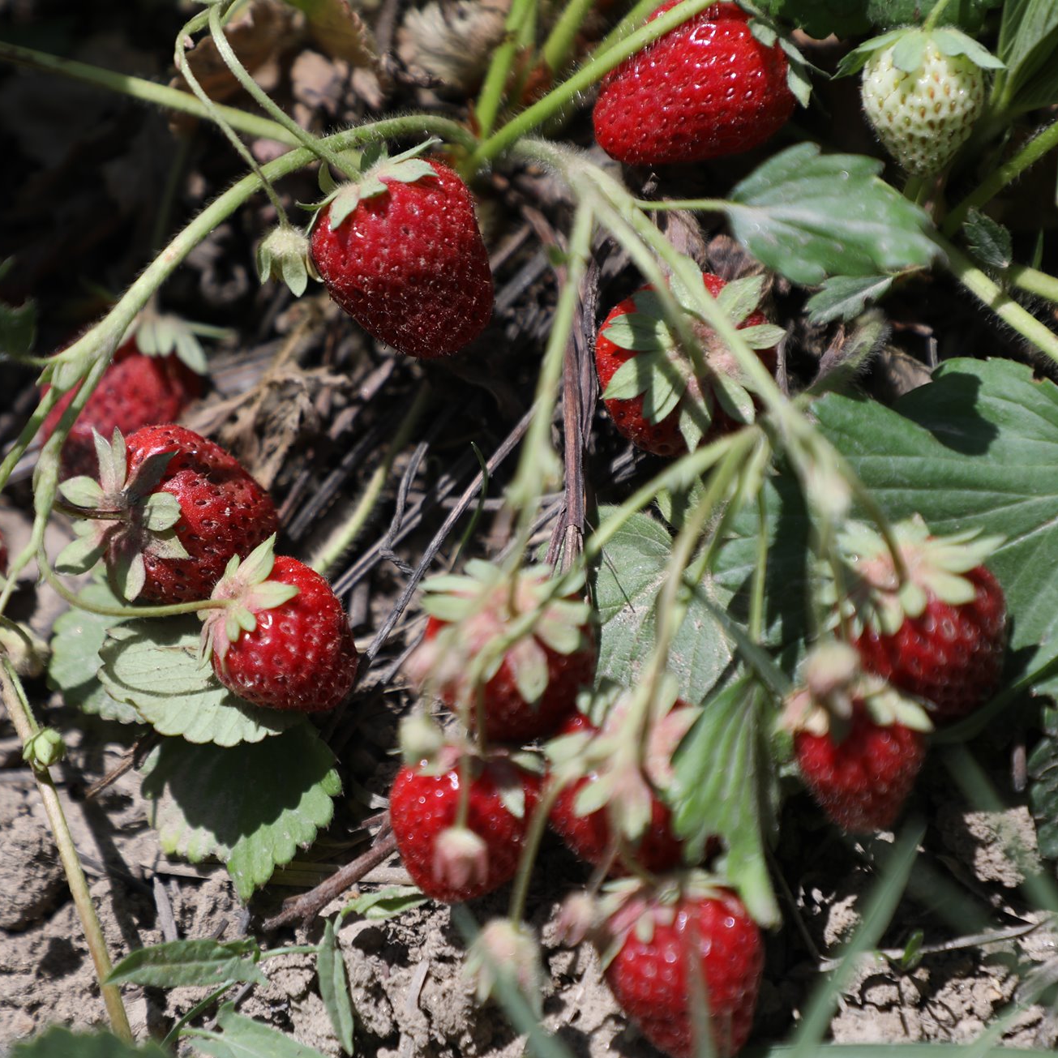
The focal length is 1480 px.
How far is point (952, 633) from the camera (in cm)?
20.7
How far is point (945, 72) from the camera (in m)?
0.23
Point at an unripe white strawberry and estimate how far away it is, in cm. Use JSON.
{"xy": [923, 93], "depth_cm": 22.8}
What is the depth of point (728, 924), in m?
0.21
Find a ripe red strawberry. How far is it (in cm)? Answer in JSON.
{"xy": [164, 515], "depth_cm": 24.6}
